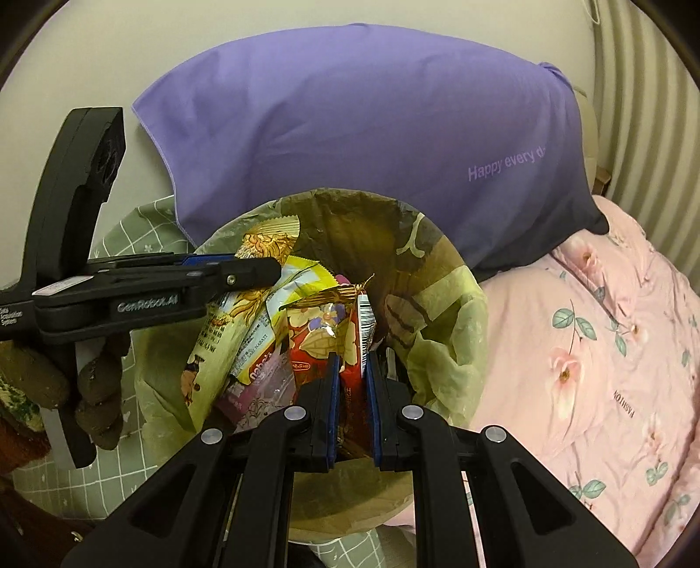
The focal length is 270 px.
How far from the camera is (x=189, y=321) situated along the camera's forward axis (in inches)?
6.63

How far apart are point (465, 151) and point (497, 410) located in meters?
0.41

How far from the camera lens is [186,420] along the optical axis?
131 mm

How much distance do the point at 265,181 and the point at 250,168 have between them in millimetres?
24

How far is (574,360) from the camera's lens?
35.1 centimetres

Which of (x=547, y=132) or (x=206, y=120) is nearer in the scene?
(x=206, y=120)

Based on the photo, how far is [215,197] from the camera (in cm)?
26.2

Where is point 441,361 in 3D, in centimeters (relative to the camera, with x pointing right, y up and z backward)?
(3.5, -2.6, -9.7)

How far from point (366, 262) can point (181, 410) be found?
0.17 meters

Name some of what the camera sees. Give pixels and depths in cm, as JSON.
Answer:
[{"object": "red wrapper", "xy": [320, 336], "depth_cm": 12.7}, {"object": "bin", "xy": [438, 279], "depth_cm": 12.6}]

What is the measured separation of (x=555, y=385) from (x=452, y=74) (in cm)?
52.9

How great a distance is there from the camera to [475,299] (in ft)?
0.36

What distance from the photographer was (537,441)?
0.28 metres

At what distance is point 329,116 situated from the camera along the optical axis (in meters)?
0.26

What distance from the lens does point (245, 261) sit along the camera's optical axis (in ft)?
0.46

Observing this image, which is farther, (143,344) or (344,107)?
(344,107)

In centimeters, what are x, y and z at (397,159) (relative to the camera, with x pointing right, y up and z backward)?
(6.4, 18.2, -32.9)

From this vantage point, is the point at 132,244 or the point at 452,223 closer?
the point at 132,244
